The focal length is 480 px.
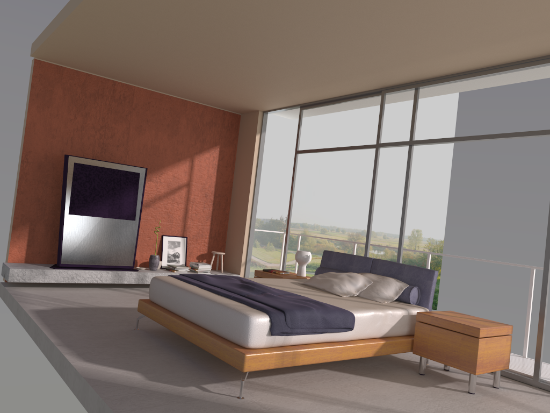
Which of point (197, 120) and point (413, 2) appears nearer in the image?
point (413, 2)

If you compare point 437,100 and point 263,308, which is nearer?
point 263,308

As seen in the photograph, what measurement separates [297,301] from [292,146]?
21691 millimetres

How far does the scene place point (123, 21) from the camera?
500 cm

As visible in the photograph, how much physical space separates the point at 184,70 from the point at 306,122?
19259mm

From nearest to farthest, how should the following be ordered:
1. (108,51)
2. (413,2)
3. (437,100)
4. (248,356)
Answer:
(248,356) < (413,2) < (108,51) < (437,100)

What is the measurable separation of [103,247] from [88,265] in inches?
12.6

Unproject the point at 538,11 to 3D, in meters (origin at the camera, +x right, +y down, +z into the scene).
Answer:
(2.11, -1.56, 3.81)

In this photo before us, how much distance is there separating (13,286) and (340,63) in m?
5.10

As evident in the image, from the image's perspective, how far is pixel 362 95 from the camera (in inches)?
260

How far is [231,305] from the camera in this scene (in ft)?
12.1

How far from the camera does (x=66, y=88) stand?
6968 millimetres

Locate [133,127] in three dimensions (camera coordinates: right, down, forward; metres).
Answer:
(-2.25, -1.26, 7.59)

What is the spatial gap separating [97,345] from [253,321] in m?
1.61

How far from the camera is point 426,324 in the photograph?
4.36 meters

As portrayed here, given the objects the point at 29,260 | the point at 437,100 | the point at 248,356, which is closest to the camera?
the point at 248,356

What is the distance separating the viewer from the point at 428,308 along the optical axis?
191 inches

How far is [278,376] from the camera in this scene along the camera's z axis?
389cm

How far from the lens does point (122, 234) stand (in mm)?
7095

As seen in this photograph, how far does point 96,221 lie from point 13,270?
4.09ft

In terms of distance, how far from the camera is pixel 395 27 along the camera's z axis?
4.41 m

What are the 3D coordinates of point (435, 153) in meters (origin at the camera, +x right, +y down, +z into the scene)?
(8.43, -2.78, 25.05)

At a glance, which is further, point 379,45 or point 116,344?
point 379,45
